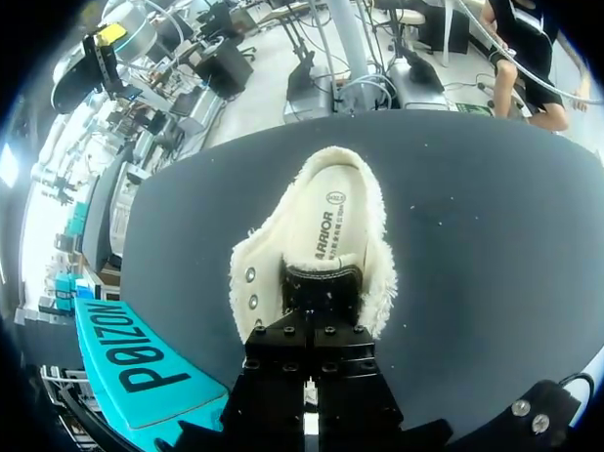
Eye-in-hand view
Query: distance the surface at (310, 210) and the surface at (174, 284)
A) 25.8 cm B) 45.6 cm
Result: A
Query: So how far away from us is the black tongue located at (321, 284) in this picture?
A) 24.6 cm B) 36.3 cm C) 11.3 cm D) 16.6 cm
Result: C
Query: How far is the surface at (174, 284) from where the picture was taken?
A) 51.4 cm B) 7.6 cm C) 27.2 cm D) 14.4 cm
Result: C
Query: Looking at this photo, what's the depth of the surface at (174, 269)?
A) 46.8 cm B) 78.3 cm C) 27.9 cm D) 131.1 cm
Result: C
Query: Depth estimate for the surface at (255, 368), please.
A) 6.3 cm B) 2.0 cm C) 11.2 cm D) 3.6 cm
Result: A
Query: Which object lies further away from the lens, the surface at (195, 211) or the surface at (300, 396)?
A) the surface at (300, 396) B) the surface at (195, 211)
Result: B
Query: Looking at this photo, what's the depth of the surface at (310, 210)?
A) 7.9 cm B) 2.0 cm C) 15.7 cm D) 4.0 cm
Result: C
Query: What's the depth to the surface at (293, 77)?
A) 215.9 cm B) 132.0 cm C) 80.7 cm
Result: C
